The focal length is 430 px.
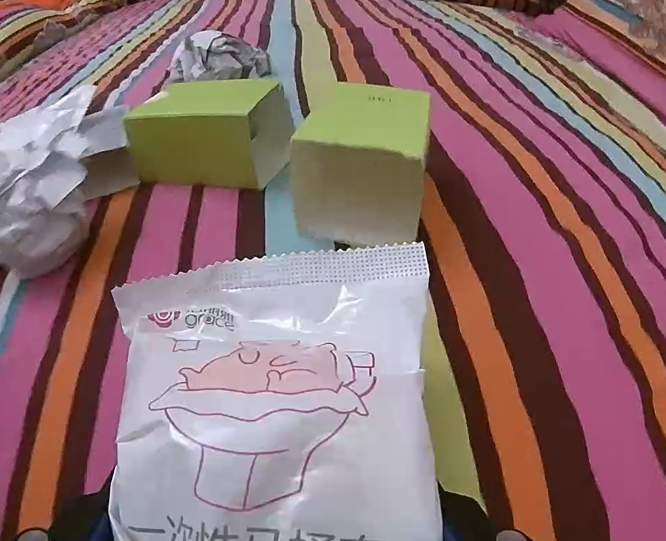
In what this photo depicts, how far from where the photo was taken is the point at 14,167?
17.4 centimetres

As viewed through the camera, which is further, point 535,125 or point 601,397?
point 535,125

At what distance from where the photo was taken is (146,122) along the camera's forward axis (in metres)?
0.22

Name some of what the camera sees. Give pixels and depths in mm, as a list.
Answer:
- white plastic toilet-cover packet (281, 434): 80 mm

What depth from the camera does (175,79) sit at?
297 mm

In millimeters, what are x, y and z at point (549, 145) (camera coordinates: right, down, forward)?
(162, -98, 284)

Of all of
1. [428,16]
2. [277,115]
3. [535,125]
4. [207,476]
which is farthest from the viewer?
[428,16]

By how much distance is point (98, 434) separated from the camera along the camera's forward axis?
132 millimetres

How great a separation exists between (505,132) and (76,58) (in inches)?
26.22

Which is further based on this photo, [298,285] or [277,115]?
[277,115]

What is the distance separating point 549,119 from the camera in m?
0.32

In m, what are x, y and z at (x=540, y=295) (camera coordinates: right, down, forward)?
(0.094, 0.008, 0.180)

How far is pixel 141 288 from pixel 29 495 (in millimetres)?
94

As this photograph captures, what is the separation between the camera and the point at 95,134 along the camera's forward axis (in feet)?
0.81

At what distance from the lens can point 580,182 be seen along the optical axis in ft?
0.82

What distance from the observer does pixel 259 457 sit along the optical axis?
0.08m

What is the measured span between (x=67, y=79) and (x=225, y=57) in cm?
35.6

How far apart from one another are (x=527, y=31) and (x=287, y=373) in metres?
0.75
